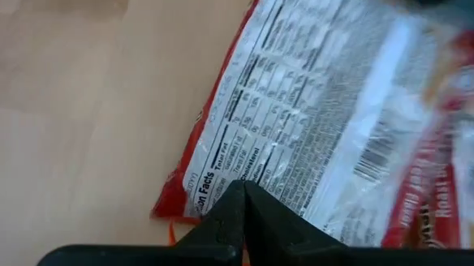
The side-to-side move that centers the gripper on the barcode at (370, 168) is 54 mm right.
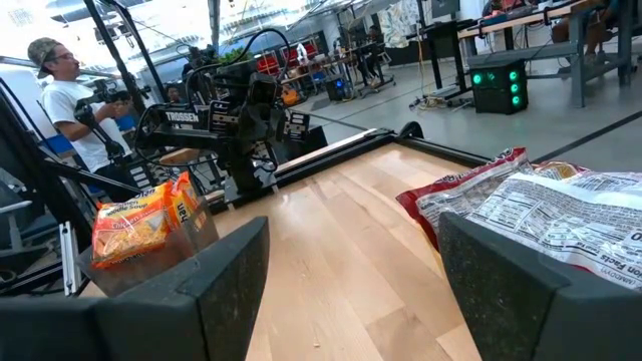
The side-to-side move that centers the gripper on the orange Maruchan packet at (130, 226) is 277 mm left.
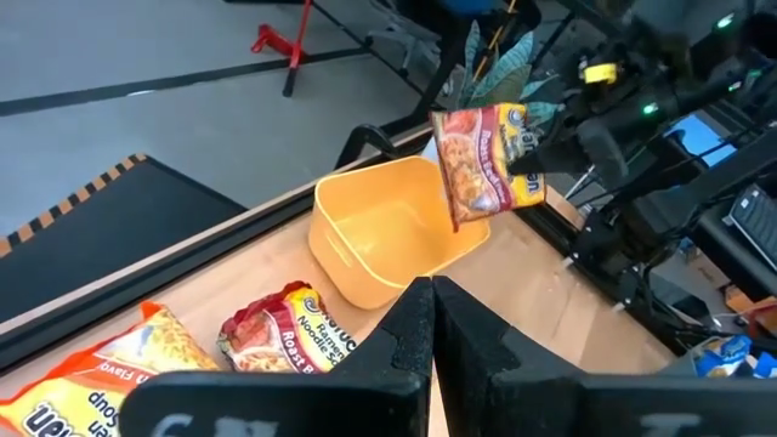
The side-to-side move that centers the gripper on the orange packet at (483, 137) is 89 mm right.
